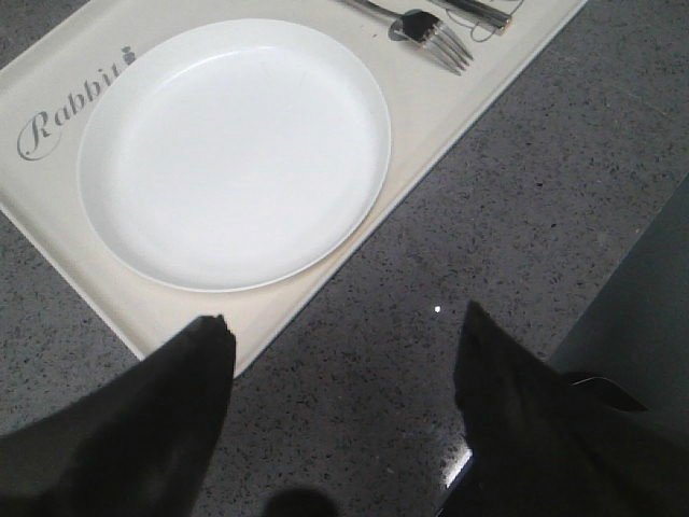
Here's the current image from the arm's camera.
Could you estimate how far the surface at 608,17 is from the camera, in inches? About 14 in
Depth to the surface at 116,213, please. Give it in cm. About 31 cm
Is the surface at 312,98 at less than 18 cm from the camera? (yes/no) No
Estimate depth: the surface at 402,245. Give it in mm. About 296 mm
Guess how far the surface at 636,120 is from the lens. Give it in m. About 0.32 m
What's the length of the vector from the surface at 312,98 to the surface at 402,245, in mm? About 113 mm
